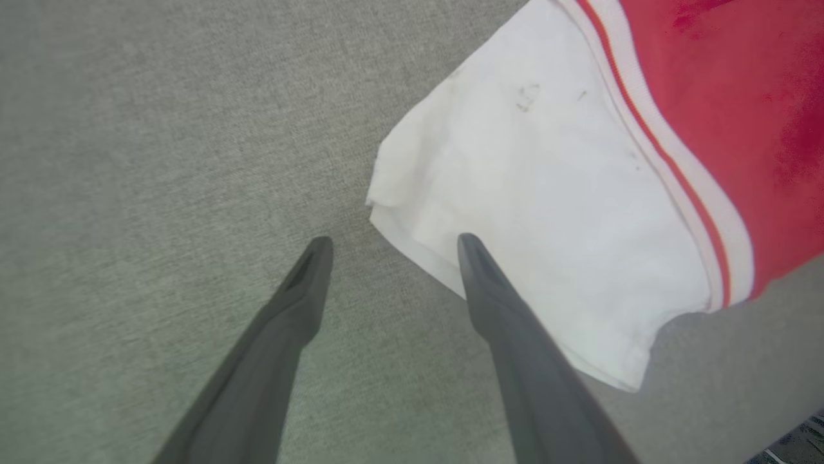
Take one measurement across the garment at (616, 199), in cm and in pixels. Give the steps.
Physical size ≈ 13.9 cm
Opposite edges: (478, 49), (716, 309)
Size in the image = √((716 − 478)² + (309 − 49)²) = 352 px
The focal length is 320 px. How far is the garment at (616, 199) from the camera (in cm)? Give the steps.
Depth = focal length × physical size / size in the image = 320 × 13.9 / 352 = 12.6 cm
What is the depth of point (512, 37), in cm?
13.4
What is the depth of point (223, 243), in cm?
11.8
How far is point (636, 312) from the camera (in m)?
0.125
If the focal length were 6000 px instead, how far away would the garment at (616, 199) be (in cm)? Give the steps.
Depth = focal length × physical size / size in the image = 6000 × 13.9 / 352 = 236.9 cm
